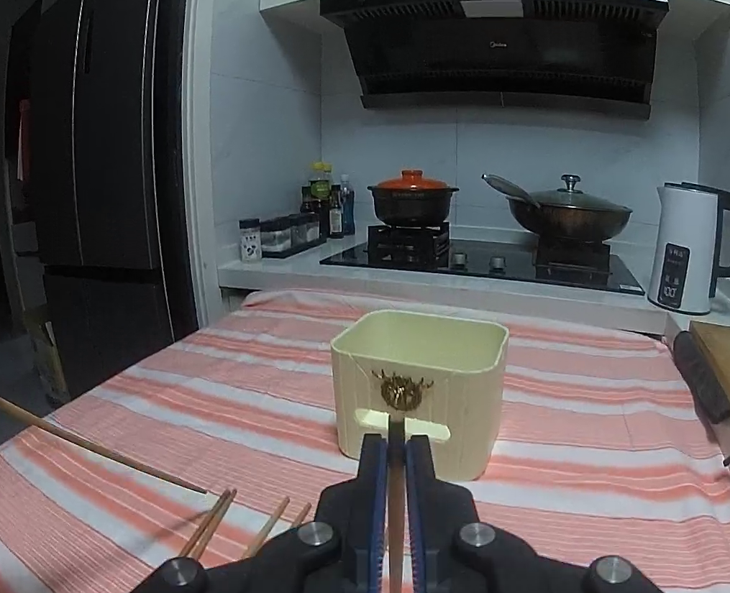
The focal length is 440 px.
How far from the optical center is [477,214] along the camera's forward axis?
4.505 feet

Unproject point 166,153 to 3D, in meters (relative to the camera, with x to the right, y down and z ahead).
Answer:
(-0.489, -0.356, 0.971)

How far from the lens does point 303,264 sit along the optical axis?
106.9cm

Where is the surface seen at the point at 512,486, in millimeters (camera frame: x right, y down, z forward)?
(142, 183, 383)

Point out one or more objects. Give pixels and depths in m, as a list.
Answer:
- kettle (689, 249): 0.647 m

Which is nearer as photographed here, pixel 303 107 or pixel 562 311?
pixel 562 311

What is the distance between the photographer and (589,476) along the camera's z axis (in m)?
0.380

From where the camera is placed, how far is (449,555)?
2.54 inches

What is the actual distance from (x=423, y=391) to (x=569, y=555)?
19.6 centimetres

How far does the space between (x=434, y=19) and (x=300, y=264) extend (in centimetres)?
77.6

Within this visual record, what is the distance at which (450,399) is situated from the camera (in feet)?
1.233

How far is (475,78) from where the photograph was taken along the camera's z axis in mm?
1151

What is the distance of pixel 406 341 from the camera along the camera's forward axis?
515mm

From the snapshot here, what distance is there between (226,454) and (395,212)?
32.31 inches

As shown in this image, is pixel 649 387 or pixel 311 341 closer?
pixel 649 387

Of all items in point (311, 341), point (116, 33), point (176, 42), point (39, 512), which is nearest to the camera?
point (39, 512)

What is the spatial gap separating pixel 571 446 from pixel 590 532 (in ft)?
0.440

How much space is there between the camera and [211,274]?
107.1 cm
